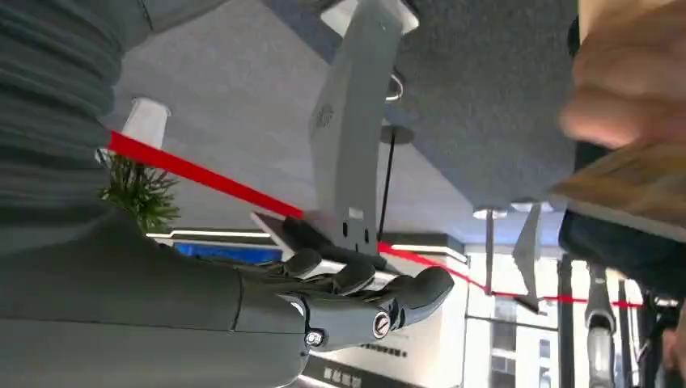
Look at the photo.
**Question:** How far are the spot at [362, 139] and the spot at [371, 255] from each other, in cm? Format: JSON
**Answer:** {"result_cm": 42}

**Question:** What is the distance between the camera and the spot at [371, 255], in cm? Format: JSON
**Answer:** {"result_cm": 118}

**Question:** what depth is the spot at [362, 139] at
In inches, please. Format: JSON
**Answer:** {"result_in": 51}

